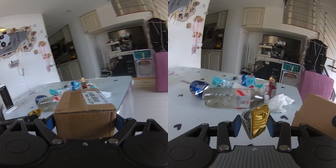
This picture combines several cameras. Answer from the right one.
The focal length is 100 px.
**Question:** Is the crushed can located at (256, 122) nearer to the camera than the bottle located at (232, 99), or the other way round?
**Answer:** the crushed can

**Question:** Is the camera more than 4.1 m away from the spot at (246, 52)? True or false?
**Answer:** false

**Question:** distance camera the spot at (277, 69)
**Answer:** 2.19 m

**Question:** Looking at this photo, what's the depth of the spot at (296, 10)?
**Answer:** 1.65 m

